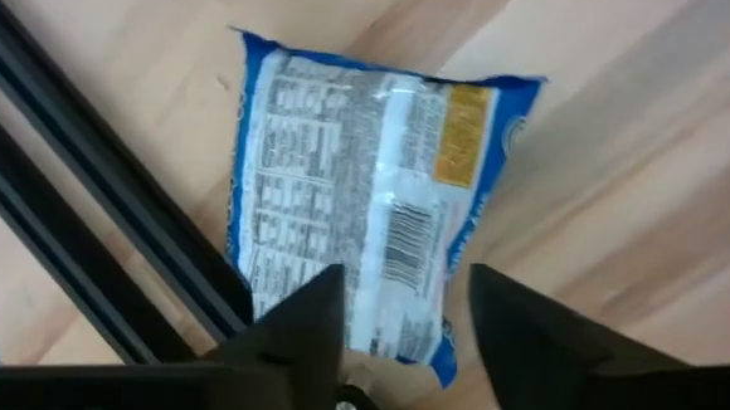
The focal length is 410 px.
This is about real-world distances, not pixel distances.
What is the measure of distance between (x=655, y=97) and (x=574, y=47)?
0.128 ft

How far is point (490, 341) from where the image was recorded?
89 millimetres

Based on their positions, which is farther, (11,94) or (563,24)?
(11,94)

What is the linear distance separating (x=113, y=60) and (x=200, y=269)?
122mm

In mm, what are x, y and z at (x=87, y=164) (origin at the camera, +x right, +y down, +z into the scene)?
(-146, -21, 214)

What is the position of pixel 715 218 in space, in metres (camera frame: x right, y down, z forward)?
(0.147, 0.006, 0.167)

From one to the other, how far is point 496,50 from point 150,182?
18.5 centimetres

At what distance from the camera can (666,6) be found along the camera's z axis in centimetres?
16.3

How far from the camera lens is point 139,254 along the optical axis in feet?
0.744

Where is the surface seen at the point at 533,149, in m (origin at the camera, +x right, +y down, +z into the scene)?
(0.074, -0.025, 0.179)

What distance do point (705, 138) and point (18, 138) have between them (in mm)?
350

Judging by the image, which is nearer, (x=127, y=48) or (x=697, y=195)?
(x=697, y=195)

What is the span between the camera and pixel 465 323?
0.194 m

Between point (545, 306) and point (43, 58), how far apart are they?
0.275 m

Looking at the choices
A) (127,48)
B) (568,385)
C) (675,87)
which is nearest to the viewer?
(568,385)

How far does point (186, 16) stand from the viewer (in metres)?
0.206

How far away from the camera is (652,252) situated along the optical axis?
0.571 feet

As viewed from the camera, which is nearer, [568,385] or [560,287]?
[568,385]

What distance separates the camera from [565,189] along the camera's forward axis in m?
0.178

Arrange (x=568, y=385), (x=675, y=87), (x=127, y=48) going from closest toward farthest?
(x=568, y=385) → (x=675, y=87) → (x=127, y=48)

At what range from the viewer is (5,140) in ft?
0.783

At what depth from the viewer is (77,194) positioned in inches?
9.13

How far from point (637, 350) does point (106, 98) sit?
0.257 meters
